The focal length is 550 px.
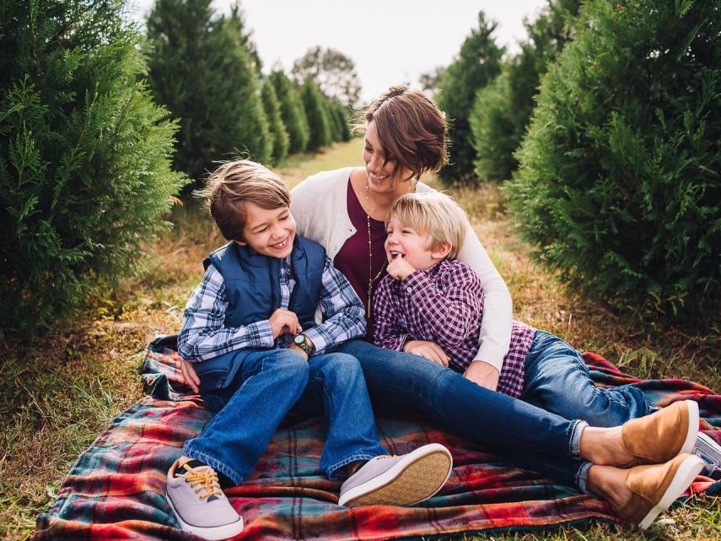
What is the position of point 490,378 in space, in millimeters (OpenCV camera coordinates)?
(617, 513, 2617)

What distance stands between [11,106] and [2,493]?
190cm

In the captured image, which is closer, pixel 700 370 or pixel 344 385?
pixel 344 385

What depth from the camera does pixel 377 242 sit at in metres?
3.11

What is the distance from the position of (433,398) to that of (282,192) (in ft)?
4.01

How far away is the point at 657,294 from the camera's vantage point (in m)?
3.64

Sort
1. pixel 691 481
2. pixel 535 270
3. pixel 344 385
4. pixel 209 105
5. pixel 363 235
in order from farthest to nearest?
pixel 209 105 → pixel 535 270 → pixel 363 235 → pixel 344 385 → pixel 691 481

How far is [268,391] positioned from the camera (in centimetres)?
230

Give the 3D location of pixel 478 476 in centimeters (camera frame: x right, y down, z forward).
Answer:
(51, 89, 238)

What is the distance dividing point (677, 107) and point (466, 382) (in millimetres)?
2462

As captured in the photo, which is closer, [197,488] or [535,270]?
[197,488]

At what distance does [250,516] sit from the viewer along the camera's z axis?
6.79 ft

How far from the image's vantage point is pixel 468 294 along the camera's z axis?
2.77 meters

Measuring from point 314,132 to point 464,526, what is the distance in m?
23.1

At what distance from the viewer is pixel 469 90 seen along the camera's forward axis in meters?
9.81

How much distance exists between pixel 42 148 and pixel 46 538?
2.03 m

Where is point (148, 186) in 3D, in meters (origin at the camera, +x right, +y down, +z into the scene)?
(-1.46, -0.58, 3.77)

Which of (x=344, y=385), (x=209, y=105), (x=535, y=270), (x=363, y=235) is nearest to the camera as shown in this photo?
(x=344, y=385)

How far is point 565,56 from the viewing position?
4232 mm

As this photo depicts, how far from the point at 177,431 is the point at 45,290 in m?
1.41

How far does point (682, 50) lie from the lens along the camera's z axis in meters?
3.50

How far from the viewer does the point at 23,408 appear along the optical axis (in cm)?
283

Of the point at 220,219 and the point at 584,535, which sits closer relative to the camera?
the point at 584,535
